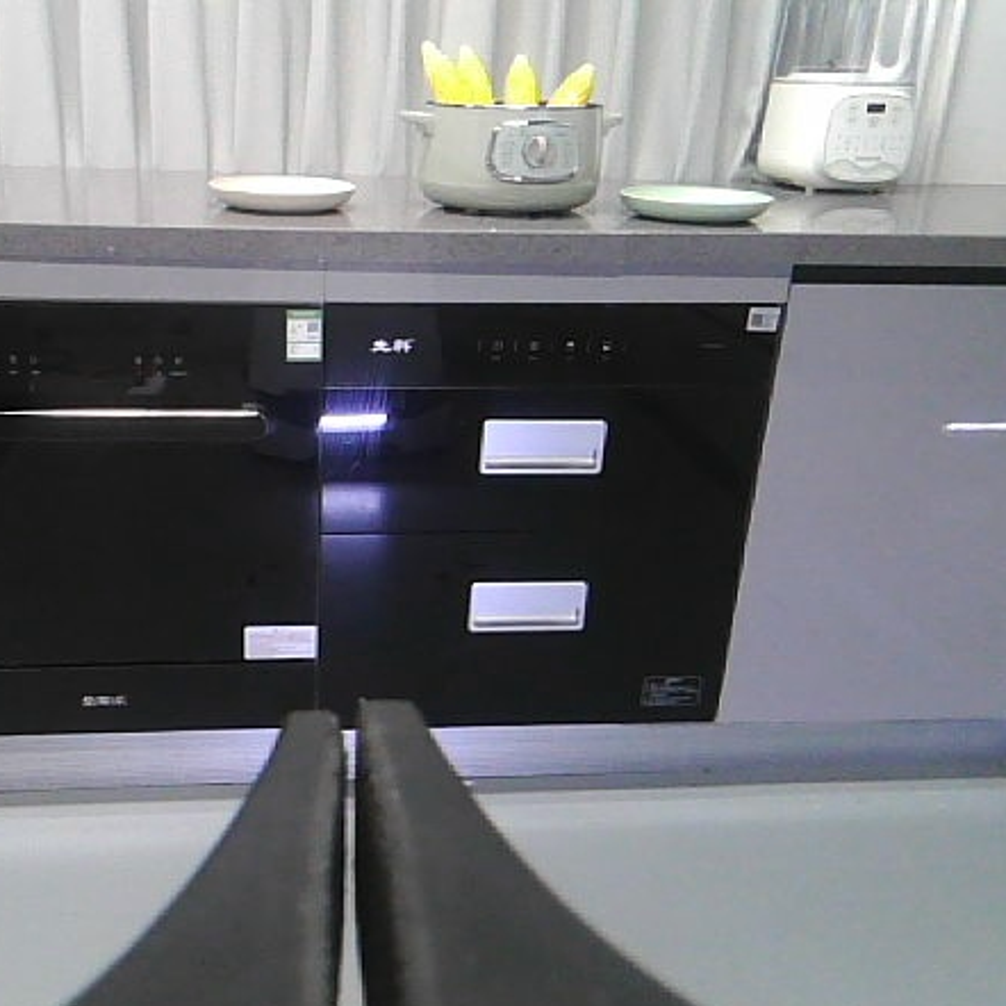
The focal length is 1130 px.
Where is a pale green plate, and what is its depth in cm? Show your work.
Location: (699, 203)
Endpoints: (622, 201), (767, 207)
Size in the image = √((767 - 622)² + (207 - 201)²) = 145 px
Physical size ≈ 17.7 cm
Depth = focal length × physical size / size in the image = 1130 × 17.7 / 145 = 137.9 cm
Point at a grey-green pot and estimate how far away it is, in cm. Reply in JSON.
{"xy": [506, 160], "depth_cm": 141.4}
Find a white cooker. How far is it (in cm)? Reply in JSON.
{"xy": [836, 128], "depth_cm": 176.0}
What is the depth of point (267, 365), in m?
1.412
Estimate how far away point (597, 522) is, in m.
1.526
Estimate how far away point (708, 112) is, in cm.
193.5
